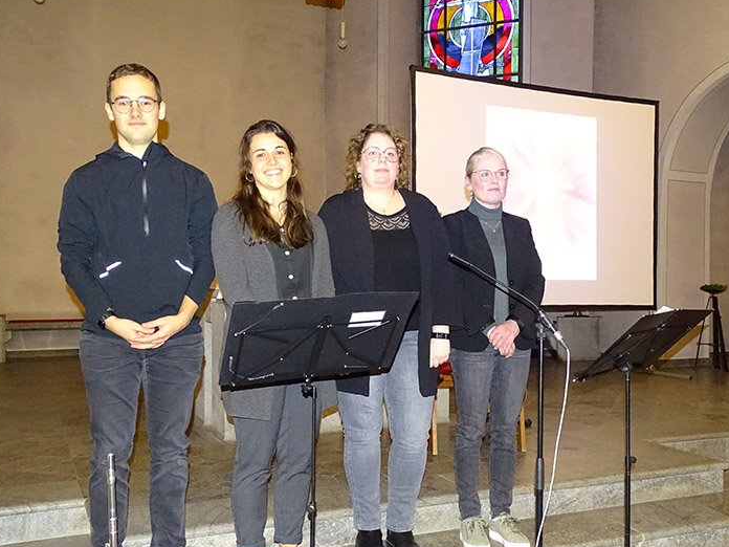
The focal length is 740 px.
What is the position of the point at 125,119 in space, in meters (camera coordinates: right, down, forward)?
(-0.72, -0.46, 2.29)

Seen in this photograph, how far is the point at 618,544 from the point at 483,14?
746 cm

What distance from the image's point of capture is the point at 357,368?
81.9 inches

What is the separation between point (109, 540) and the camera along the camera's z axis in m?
2.23

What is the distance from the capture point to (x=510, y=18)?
891 cm

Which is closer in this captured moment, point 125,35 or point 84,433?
point 84,433

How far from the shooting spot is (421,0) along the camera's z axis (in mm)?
9495

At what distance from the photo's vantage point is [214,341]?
4096 mm

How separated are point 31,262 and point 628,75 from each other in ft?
21.4

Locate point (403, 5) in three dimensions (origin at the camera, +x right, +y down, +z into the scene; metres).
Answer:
(0.49, -3.31, 9.30)

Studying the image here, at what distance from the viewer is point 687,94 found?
711 cm

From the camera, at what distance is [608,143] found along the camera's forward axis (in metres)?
5.62

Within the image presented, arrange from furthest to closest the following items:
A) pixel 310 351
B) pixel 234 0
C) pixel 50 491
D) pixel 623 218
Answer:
pixel 234 0, pixel 623 218, pixel 50 491, pixel 310 351

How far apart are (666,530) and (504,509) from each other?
0.80 meters

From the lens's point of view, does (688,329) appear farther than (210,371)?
No

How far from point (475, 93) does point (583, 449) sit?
2361mm

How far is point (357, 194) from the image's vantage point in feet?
8.42

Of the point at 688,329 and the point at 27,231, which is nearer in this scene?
the point at 688,329

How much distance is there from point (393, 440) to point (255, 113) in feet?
22.8

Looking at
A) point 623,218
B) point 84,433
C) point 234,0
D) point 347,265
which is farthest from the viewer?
point 234,0

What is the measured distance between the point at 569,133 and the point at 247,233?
3687mm

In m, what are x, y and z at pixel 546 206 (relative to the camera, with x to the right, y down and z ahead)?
(1.31, -0.48, 5.31)

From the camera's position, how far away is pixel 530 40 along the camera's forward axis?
8323 millimetres
